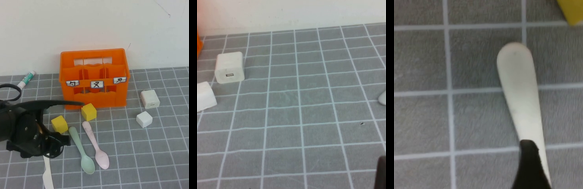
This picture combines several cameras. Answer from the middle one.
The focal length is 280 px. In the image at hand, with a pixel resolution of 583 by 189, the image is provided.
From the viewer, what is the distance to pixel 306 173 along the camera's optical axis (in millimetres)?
323

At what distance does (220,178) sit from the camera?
0.321 metres

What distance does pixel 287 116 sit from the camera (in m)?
0.404

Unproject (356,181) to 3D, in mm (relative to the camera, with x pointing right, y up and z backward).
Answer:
(73, -99, -312)

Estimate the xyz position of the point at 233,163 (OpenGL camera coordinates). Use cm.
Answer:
(-7.2, -8.5, -33.8)

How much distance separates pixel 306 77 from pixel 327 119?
0.382 ft

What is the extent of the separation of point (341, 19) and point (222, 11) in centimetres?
26.5

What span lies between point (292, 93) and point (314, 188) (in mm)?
181

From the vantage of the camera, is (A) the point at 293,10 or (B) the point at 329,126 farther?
(A) the point at 293,10

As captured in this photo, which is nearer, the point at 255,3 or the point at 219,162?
the point at 219,162

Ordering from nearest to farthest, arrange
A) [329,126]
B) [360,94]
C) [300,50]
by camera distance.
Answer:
[329,126]
[360,94]
[300,50]

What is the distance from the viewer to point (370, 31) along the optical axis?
612 millimetres

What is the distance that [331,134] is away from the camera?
372 mm

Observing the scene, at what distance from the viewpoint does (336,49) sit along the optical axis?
559 mm

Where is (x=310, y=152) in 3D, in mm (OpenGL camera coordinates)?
(24, -73, -348)

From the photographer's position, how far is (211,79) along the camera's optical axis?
0.496m

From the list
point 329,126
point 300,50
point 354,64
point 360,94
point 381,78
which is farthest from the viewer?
point 300,50

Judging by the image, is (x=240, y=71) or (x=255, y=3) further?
(x=255, y=3)

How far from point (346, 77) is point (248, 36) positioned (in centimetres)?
26.3

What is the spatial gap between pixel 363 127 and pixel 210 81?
0.911ft

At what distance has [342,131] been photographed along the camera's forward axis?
0.374 metres

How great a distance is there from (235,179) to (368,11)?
0.484 metres

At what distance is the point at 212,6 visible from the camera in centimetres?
60.4
